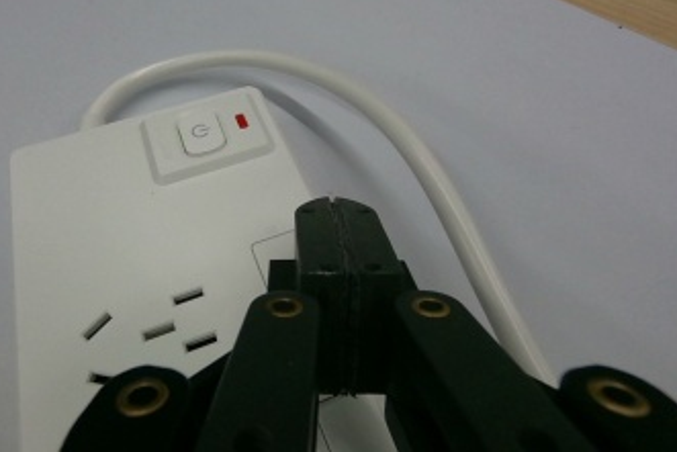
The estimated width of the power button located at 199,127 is 1.2 centimetres.
